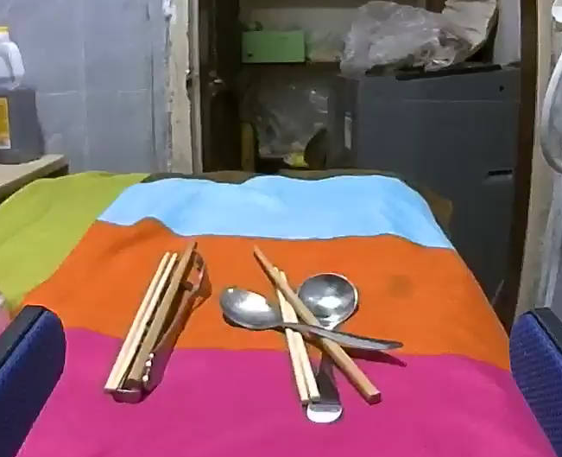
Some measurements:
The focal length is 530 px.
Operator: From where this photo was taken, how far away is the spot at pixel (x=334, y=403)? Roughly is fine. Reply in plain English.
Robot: The distance between the lens and the spot at pixel (x=334, y=403) is 0.27 m.
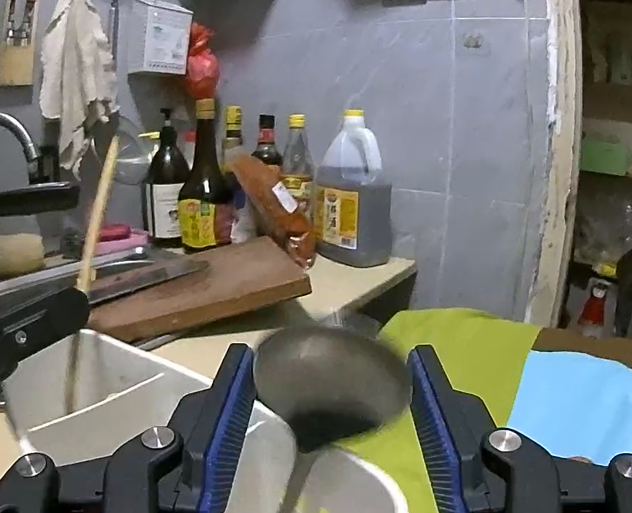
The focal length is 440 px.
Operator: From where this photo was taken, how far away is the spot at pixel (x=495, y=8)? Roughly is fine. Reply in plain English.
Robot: The distance between the lens and the spot at pixel (x=495, y=8) is 0.58 m.
